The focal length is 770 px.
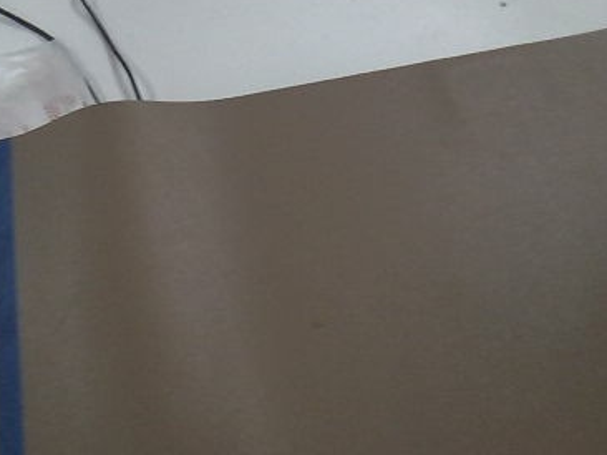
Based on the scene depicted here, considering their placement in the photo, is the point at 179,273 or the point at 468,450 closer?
the point at 468,450

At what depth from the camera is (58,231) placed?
0.319 m

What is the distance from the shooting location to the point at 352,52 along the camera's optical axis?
485 millimetres

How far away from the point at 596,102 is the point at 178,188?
0.609ft

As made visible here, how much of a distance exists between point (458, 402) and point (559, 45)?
6.83 inches

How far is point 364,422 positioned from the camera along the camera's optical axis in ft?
0.955

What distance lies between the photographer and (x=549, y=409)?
29.5 cm

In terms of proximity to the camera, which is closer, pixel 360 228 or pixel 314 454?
pixel 314 454

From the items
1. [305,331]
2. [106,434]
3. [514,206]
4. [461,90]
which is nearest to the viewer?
[106,434]

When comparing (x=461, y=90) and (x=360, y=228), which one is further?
(x=461, y=90)

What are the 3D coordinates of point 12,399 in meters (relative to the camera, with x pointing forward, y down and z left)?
(0.289, 0.067, 0.113)

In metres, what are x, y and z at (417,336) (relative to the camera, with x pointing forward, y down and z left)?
(0.306, 0.042, -0.044)

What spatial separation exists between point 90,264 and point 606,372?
0.205 meters

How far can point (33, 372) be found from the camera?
0.294m

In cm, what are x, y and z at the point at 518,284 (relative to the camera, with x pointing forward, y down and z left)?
(31.6, 2.3, -8.4)

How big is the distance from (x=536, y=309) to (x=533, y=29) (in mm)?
242

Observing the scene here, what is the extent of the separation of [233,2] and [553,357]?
0.315 metres

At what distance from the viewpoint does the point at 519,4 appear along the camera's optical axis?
502mm

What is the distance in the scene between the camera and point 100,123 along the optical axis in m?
0.344

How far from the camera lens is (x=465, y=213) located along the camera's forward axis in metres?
0.329

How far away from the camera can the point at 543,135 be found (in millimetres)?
346

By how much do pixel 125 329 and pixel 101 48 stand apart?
0.245 metres

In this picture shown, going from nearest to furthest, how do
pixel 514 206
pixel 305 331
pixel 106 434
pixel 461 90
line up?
1. pixel 106 434
2. pixel 305 331
3. pixel 514 206
4. pixel 461 90
